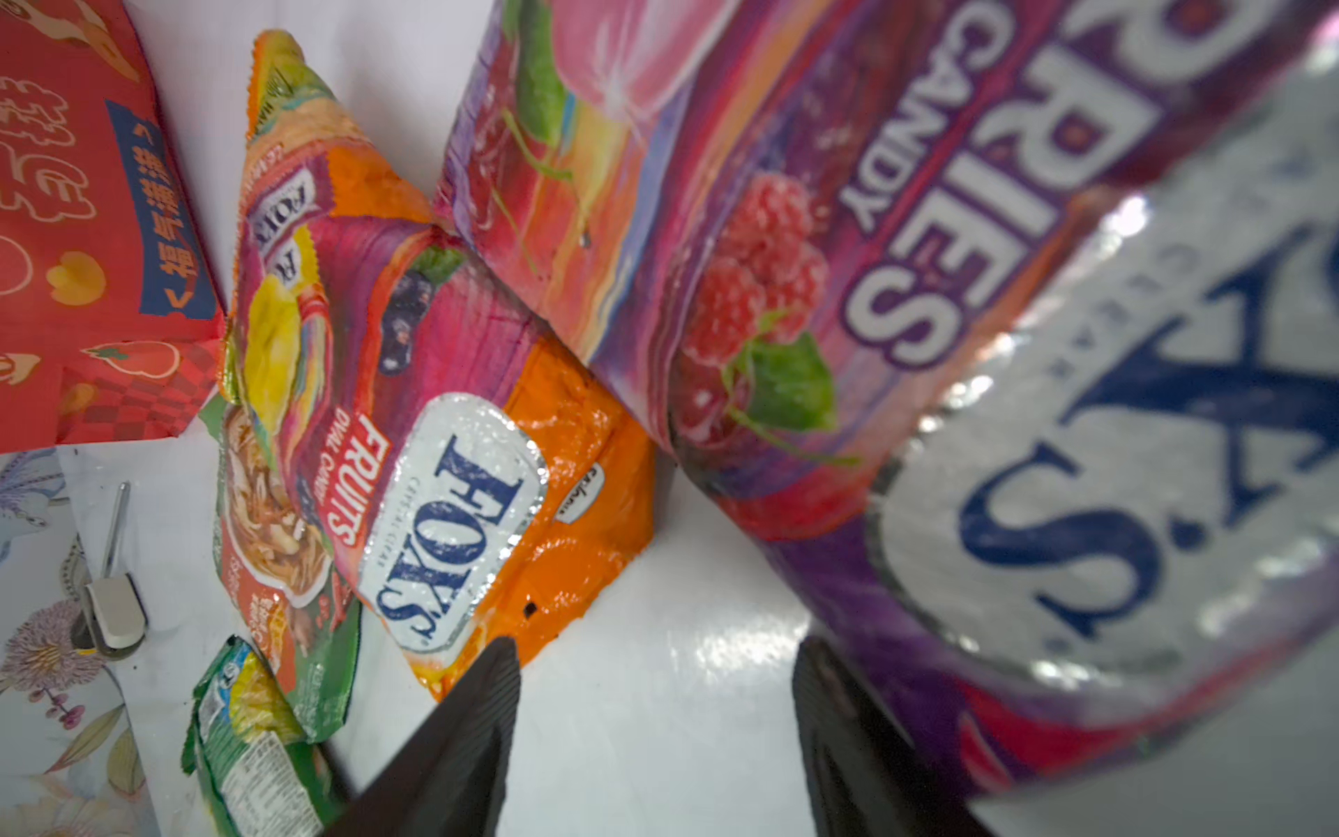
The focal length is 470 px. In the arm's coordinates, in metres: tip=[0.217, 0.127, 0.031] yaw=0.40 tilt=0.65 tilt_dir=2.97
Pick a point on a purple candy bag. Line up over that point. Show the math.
Purple candy bag: pixel (797, 253)
Going straight down, the gripper lands at: (691, 614)
Gap right in the image: about 0.031 m
Gap up in the image: about 0.071 m
Image right, in the arm's axes = (cos(yaw), sin(yaw)) = (cos(0.40), sin(0.40)) = (0.921, 0.389)
Image up, in the arm's axes = (-sin(yaw), cos(yaw)) = (-0.389, 0.921)
Move = gap right * image right + gap up * image up = 0.031 * (0.921, 0.389) + 0.071 * (-0.389, 0.921) = (0.001, 0.077) m
Goal = tip + move = (0.217, 0.127) + (0.001, 0.077) = (0.218, 0.204) m
Length of the move = sqrt(0.001^2 + 0.077^2) = 0.077 m
Lined up to begin with (within 0.02 m)? 0.077 >= 0.02, so no
